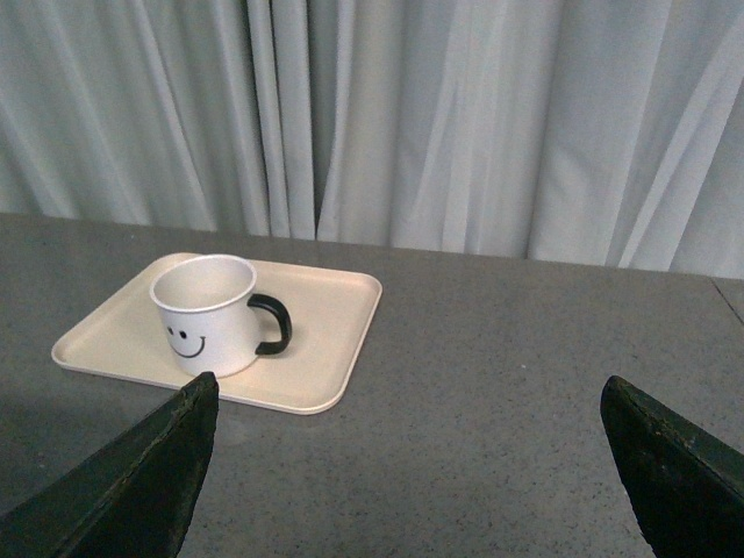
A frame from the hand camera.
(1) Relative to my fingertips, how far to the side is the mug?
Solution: 15.8 centimetres left
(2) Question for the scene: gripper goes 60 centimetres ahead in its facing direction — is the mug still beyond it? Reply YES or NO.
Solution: NO
